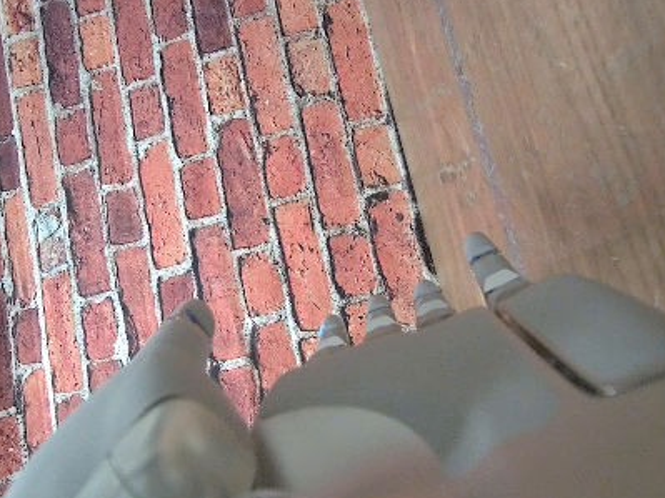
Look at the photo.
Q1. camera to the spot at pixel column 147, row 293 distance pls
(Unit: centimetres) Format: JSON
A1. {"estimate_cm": 56.7}

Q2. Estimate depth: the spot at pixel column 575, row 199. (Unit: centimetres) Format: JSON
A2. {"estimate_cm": 17.6}

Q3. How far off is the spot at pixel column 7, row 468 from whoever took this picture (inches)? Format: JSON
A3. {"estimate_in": 22.5}

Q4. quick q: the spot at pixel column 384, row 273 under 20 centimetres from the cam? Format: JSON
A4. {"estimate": false}

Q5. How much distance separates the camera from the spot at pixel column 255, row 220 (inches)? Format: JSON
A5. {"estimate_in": 22.0}

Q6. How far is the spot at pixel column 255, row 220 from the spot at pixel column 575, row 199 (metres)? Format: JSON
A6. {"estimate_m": 0.446}

